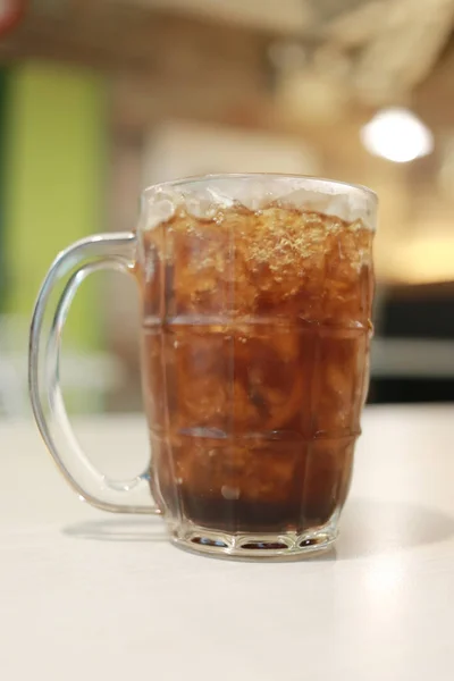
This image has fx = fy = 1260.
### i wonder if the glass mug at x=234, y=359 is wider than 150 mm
no

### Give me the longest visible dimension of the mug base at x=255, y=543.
54 mm

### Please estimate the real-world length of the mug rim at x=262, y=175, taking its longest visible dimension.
78 mm

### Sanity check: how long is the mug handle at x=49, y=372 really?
93 mm

